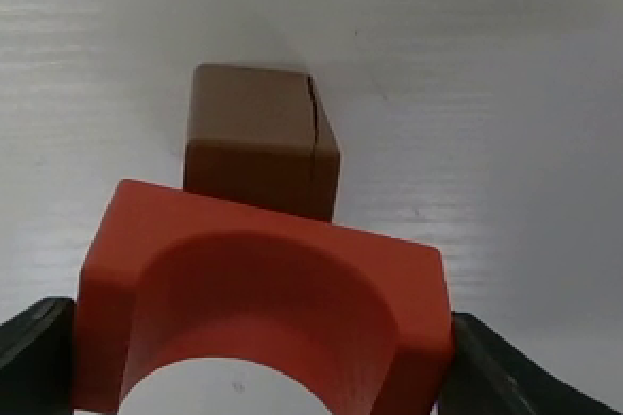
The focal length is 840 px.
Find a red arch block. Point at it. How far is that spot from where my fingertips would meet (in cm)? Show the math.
Where the fingertips would meet: at (255, 322), depth ~ 14.9 cm
Red arch block: at (192, 275), depth ~ 14.1 cm
Ahead = object depth - fingertip depth = 14.1 - 14.9 = -0.8 cm
Right of the fingertips ~ -1.0 cm
Down from the fingertips ~ -0.9 cm
Total distance = sqrt(ahead**2 + right**2 + down**2) = sqrt((-0.8)**2 + (-1.0)**2 + (-0.9)**2) = 1.6 cm
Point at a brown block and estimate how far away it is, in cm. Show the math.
Position in the image: (258, 137)
Opposite edges: (187, 132), (337, 149)
Apparent size = sqrt((337 - 187)**2 + (149 - 132)**2) = 151 px
Actual size ~ 2.8 cm
Distance = focal length * actual size / apparent size = 840 * 2.8 / 151 = 15.6 cm
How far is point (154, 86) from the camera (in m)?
0.21
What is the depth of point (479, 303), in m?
0.24
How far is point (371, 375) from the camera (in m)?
0.14
